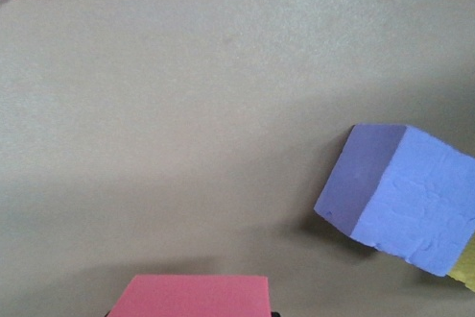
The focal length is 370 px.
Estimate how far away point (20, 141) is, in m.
0.220
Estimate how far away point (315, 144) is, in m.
0.230
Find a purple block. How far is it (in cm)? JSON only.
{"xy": [410, 197], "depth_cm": 17.9}
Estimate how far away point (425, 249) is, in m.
0.186
